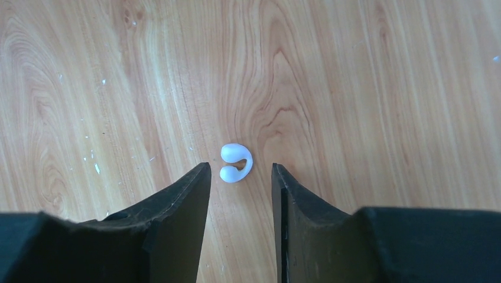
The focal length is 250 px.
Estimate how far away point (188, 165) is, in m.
0.19
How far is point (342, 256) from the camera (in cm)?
3.9
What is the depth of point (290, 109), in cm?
17.7
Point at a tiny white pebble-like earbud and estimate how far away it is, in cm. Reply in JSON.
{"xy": [235, 152], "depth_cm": 18.3}
